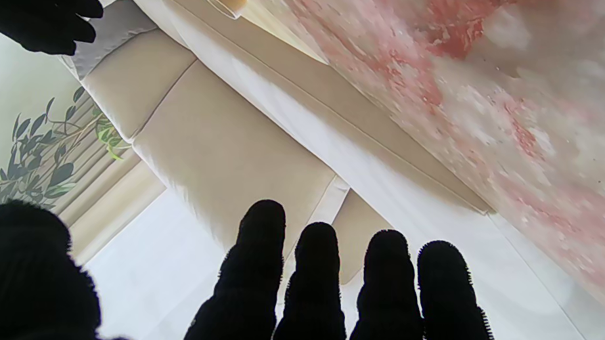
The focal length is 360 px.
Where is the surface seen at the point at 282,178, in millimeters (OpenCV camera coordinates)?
(-34, 14, 600)

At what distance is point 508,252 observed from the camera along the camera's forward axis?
1.631 ft

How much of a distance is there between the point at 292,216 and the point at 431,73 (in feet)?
1.026

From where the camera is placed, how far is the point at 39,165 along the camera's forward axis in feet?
2.337

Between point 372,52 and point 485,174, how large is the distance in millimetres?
202

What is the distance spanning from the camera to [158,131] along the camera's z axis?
2.215ft

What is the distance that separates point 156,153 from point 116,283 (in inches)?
9.26

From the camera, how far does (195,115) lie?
0.672m

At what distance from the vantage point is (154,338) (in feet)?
1.849

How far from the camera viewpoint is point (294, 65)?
2.160 ft

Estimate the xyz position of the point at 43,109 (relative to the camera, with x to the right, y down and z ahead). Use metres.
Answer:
(-0.568, -0.133, 0.759)

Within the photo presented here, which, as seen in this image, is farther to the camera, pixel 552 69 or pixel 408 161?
pixel 408 161

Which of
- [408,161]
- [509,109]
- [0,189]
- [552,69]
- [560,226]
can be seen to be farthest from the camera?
[0,189]

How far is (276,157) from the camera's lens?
613mm

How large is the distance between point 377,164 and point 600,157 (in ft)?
1.078

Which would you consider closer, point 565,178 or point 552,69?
point 552,69

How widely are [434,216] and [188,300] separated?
1.321ft

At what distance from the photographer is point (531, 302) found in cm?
47.5

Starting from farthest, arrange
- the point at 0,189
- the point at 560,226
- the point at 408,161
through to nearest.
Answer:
the point at 0,189
the point at 408,161
the point at 560,226

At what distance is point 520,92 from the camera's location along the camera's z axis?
10.46 inches

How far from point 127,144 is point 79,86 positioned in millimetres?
210

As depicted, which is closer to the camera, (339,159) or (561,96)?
(561,96)

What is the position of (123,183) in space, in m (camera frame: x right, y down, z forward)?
(-0.335, 0.025, 0.660)
